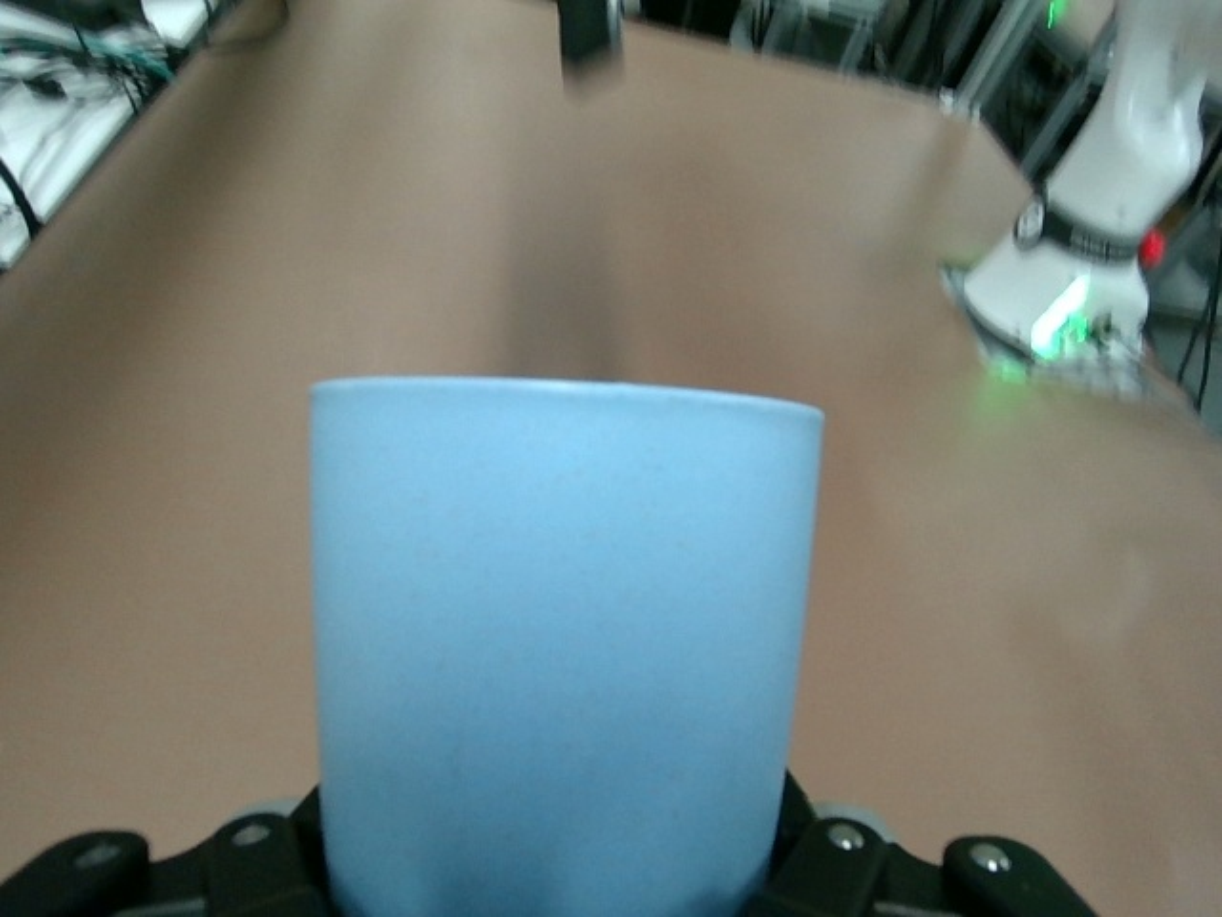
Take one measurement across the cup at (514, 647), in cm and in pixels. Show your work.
Real span ~ 7.1 cm
Opposite edges: (316, 647), (799, 647)
Apparent span = 799 - 316 = 483 px
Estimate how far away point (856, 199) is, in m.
1.02
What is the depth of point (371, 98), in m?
0.91
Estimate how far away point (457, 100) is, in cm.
95.7
